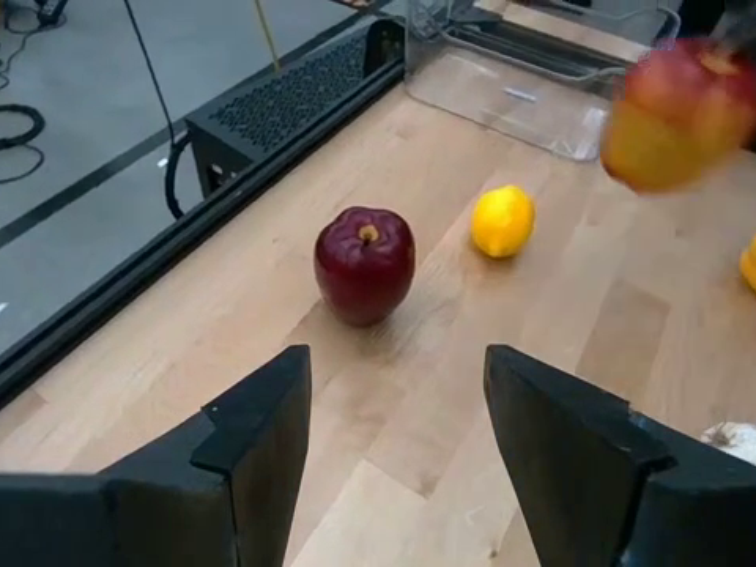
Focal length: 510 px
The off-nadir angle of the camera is 40 deg.
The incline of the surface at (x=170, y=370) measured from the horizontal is 0 deg.
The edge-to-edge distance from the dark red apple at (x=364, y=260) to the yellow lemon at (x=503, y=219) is 9.1 centimeters.
